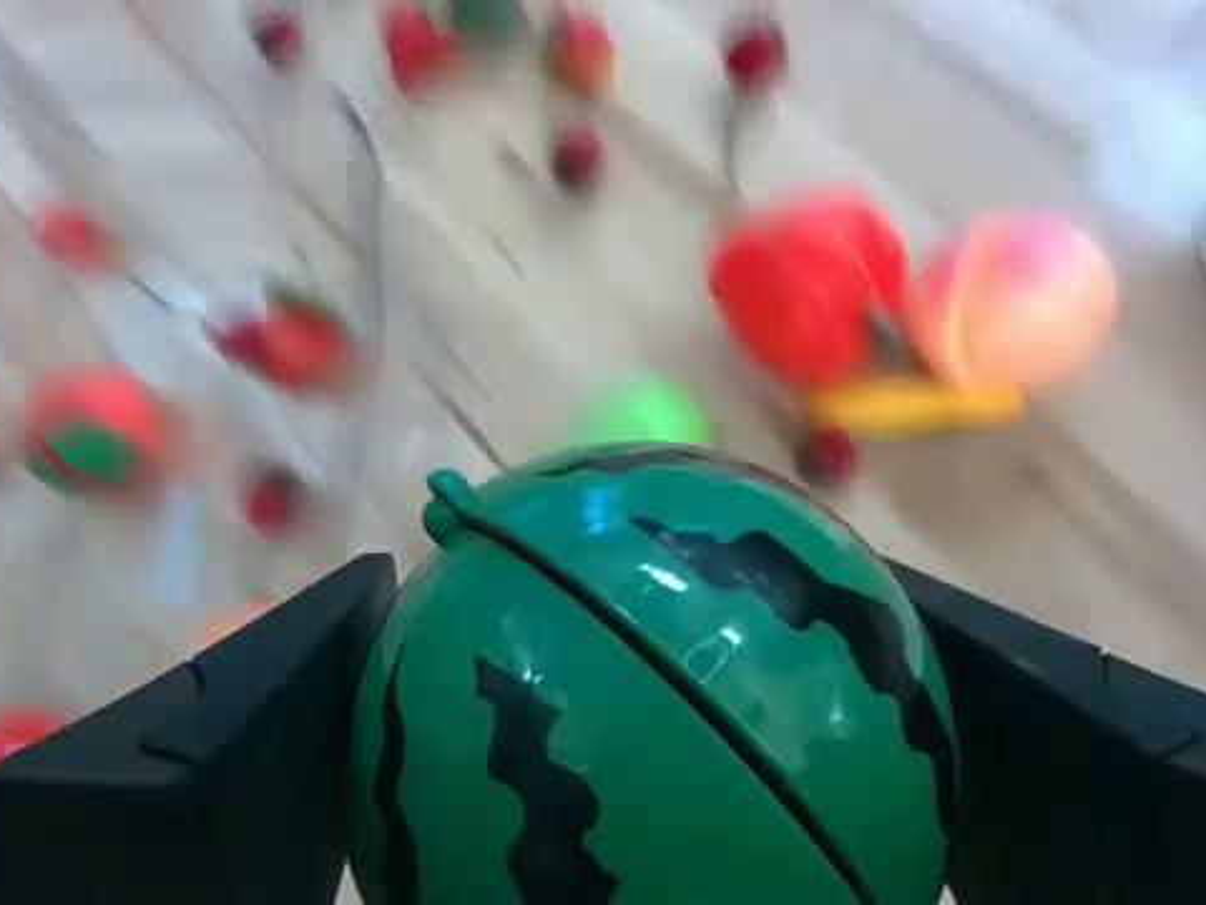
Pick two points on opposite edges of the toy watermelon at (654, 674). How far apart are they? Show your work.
Actual span ≈ 5.5 cm
Opposite edges: (365, 674), (940, 674)
Span in pixels = 940 - 365 = 575 px
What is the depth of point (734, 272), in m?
0.259
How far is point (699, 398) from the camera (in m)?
0.288
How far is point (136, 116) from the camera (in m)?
0.372
